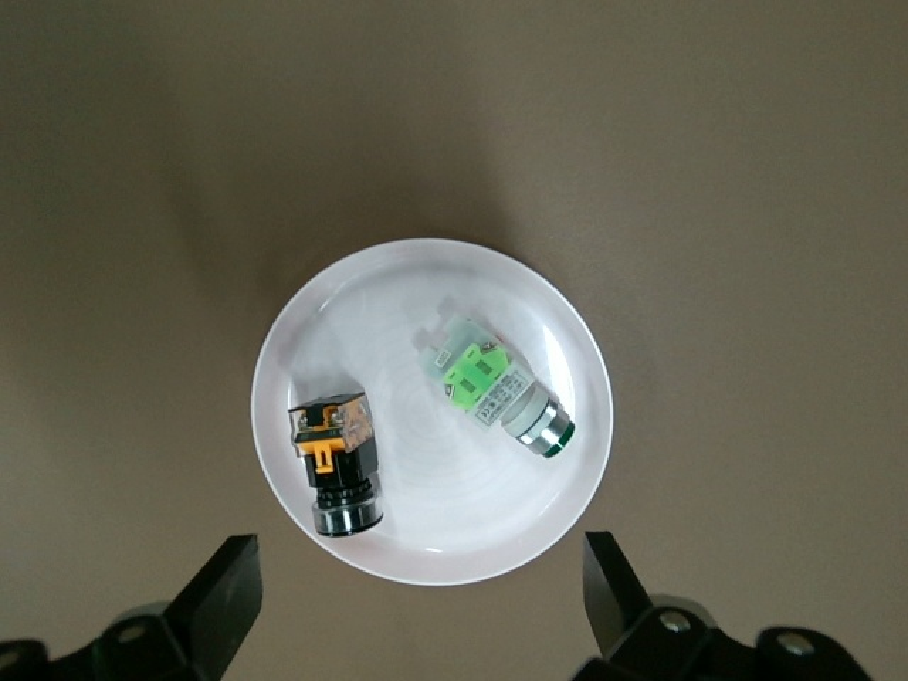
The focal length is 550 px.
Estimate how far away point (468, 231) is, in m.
0.278
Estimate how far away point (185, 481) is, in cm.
31.1
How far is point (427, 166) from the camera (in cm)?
27.2
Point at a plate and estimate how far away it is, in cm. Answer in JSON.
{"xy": [474, 504], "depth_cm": 30.1}
